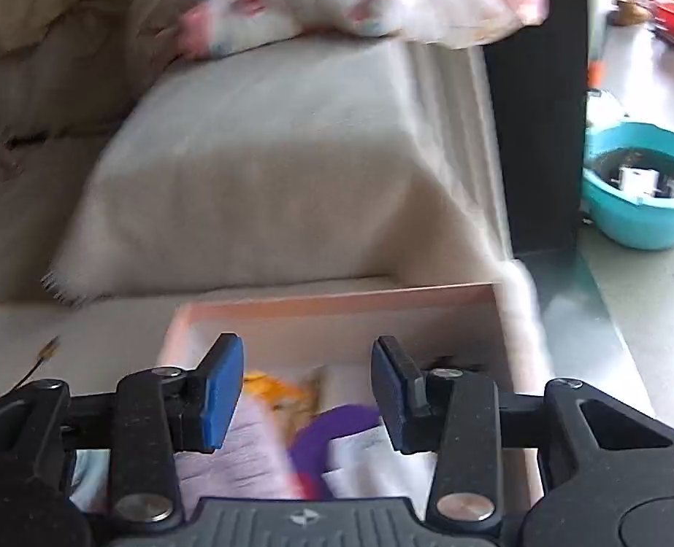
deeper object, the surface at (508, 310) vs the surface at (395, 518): The surface at (508, 310).
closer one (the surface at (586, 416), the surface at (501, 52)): The surface at (586, 416).
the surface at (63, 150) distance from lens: 85.9 cm.
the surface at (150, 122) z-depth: 39.2 cm.
